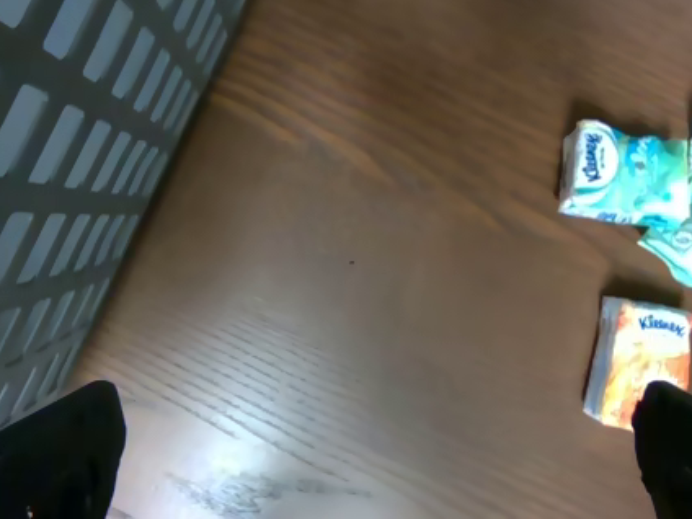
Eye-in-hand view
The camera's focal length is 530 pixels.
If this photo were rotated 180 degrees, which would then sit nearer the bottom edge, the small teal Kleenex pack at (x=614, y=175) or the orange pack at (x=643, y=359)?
The small teal Kleenex pack.

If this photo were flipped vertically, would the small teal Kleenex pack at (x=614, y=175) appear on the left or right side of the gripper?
Right.

